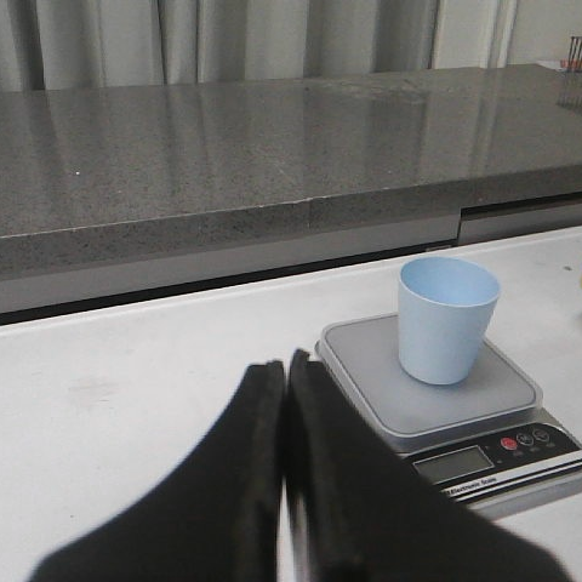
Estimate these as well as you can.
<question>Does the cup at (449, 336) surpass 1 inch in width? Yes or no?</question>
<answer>Yes.</answer>
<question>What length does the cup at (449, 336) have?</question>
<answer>I make the cup at (449, 336) about 4.0 inches.</answer>
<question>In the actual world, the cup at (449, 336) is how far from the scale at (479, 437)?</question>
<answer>Close to 3.2 inches.</answer>
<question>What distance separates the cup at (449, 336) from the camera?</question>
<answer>It's roughly 17.3 inches from the lens.</answer>
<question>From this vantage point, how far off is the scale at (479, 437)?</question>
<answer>Roughly 17.6 inches.</answer>
